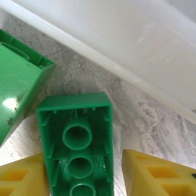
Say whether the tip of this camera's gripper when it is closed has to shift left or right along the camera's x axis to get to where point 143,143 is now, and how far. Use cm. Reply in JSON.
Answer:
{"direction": "right", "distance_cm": 3.4}

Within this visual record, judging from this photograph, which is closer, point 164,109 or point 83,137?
point 83,137

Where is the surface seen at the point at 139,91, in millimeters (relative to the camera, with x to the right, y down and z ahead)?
(23, -4, 91)

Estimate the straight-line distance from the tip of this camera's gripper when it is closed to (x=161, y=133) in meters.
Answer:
0.047

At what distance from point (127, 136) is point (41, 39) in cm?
7.3

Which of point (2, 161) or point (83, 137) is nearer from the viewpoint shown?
point (83, 137)

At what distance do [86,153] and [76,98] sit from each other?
0.026 meters

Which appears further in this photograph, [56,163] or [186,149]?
[186,149]

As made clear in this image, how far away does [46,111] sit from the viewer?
69 millimetres

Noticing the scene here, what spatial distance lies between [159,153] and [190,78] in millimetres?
70

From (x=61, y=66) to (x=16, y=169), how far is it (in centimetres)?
5.3

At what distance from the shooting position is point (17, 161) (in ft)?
0.242

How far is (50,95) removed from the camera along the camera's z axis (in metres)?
0.086

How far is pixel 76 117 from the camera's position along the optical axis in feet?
0.235

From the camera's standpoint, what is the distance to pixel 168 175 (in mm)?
73

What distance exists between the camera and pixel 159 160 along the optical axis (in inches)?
3.04

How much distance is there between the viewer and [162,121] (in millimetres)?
98

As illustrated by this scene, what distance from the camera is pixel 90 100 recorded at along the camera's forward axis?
0.235 feet

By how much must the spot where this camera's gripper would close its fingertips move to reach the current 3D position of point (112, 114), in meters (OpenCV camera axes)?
(0.014, -0.026, 0.000)

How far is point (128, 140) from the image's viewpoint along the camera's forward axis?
0.326ft

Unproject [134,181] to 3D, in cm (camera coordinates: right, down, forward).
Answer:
(1.7, 3.9, 7.5)

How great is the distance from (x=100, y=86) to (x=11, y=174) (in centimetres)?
6.0

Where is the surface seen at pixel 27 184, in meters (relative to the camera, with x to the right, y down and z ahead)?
(-0.026, 0.032, 0.057)
